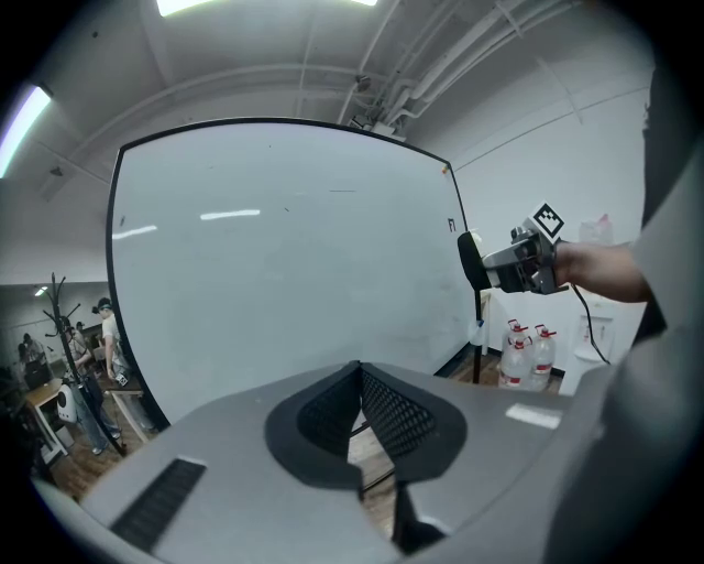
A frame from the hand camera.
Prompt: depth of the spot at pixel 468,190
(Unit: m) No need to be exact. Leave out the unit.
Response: 1.49

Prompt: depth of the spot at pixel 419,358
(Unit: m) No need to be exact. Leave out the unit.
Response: 0.52

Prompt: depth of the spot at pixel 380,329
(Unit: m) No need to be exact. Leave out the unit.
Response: 0.44

